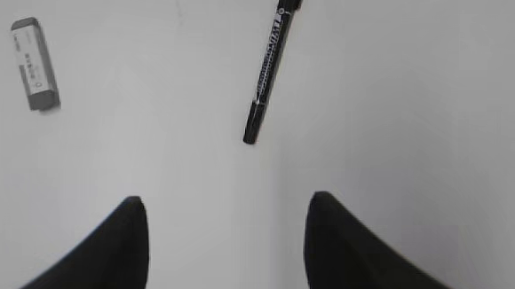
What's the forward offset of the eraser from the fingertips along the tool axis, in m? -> 0.18 m
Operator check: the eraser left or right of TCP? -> Left
